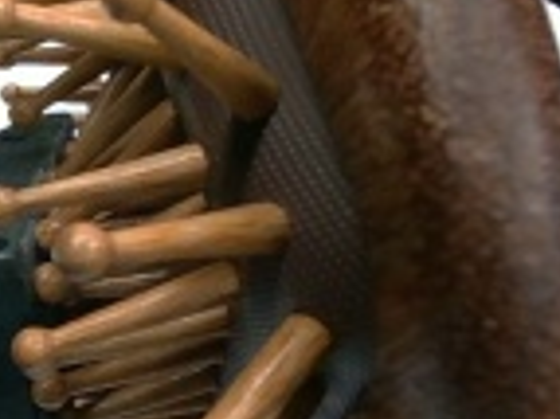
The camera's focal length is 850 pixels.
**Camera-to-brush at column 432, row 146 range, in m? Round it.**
0.06 meters

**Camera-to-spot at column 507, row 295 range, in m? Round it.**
0.06 meters

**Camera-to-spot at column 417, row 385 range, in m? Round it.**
0.06 meters

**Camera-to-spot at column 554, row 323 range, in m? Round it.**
0.06 meters

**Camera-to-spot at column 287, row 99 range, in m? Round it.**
0.07 meters

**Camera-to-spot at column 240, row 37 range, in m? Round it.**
0.08 meters

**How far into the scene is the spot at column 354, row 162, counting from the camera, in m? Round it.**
0.06 meters

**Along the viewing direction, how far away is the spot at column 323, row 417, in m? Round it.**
0.07 meters

